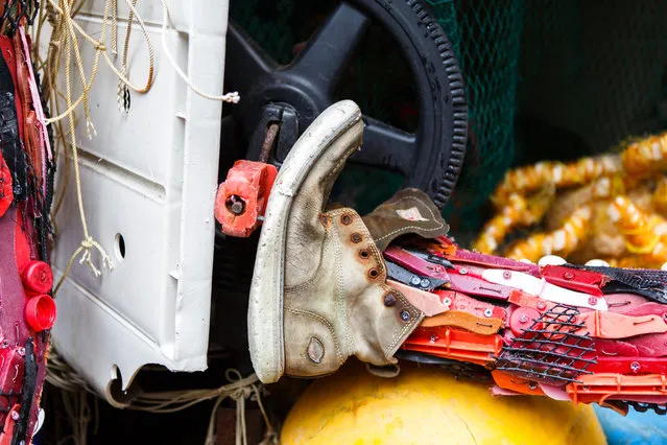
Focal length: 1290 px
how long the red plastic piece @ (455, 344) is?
0.1m

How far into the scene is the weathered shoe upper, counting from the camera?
1.3m

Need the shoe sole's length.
0.3m

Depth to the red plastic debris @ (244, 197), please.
1.2m

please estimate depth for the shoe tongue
1.3m

